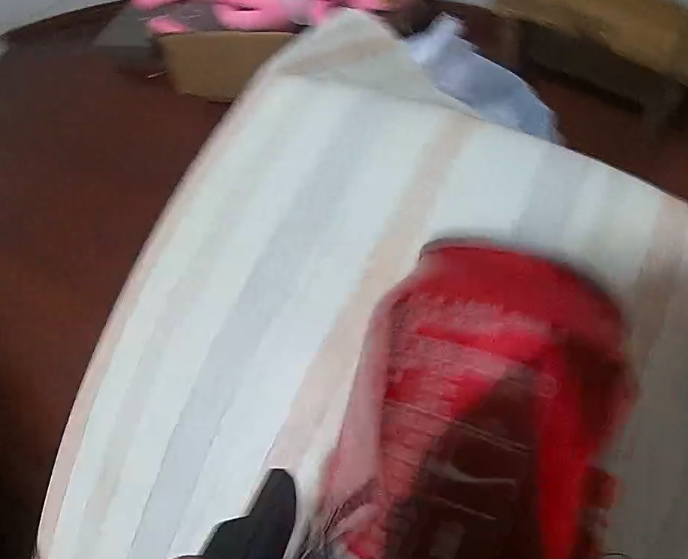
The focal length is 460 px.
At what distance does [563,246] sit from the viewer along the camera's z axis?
0.451ft

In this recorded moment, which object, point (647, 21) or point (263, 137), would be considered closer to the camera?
point (263, 137)

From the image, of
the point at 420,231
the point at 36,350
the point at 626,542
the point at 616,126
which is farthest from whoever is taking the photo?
the point at 36,350

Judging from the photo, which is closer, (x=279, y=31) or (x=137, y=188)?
(x=279, y=31)

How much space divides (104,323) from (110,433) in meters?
0.69

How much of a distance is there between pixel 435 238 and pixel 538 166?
0.153ft

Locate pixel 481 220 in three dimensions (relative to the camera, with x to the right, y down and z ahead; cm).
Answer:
(4.5, -2.0, 14.8)

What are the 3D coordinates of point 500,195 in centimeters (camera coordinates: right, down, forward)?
(5.2, -3.0, 14.9)

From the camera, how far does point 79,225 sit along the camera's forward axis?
0.87 meters

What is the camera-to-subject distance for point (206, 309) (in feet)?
0.55

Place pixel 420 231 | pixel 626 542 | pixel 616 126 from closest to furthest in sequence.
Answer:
pixel 626 542, pixel 420 231, pixel 616 126

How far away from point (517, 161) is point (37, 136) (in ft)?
4.53

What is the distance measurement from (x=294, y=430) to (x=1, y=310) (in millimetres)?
1099

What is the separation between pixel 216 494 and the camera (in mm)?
145

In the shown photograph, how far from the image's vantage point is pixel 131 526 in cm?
15.0

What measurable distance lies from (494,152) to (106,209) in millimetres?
889

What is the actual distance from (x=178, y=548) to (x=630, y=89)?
2.208 feet

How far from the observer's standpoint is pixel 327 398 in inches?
5.66

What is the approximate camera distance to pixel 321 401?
14.4cm

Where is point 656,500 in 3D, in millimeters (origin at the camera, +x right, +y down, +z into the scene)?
(95, 64, 105)

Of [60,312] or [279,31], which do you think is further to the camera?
[60,312]

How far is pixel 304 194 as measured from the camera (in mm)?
170

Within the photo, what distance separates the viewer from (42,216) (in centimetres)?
93.1
